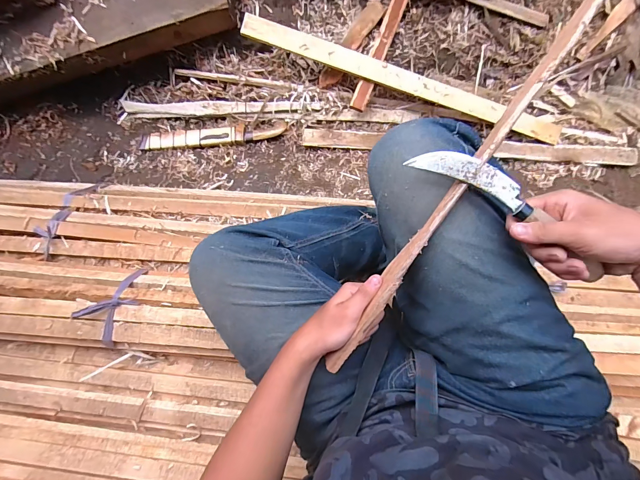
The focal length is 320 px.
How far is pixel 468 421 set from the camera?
31.9cm

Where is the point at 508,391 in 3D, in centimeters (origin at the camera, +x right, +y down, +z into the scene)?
(19.3, 15.5, 32.6)

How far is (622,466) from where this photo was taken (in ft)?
1.02

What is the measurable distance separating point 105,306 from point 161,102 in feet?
2.53

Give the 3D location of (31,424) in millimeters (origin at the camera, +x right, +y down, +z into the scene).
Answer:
(-545, 350, 605)

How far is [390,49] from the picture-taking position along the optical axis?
36.54 inches

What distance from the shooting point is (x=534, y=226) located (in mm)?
290

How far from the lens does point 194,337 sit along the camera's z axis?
0.56 metres

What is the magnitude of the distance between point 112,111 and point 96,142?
0.12 m

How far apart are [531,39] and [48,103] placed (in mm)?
1487

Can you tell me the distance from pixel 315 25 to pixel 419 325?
3.069 ft

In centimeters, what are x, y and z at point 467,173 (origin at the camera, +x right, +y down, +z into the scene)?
(14.3, -6.4, 31.0)

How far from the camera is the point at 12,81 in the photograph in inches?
36.59

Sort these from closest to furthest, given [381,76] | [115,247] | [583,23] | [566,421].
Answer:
[583,23] < [566,421] < [115,247] < [381,76]

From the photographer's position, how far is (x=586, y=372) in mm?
328

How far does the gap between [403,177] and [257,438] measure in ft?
1.04

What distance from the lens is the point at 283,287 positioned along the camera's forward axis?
424mm

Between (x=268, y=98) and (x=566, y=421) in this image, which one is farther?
(x=268, y=98)

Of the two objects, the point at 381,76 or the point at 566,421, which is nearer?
the point at 566,421

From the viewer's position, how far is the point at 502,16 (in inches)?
35.25

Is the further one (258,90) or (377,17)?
(258,90)

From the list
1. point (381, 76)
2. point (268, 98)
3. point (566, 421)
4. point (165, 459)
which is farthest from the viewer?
point (268, 98)

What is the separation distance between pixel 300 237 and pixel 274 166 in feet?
1.89
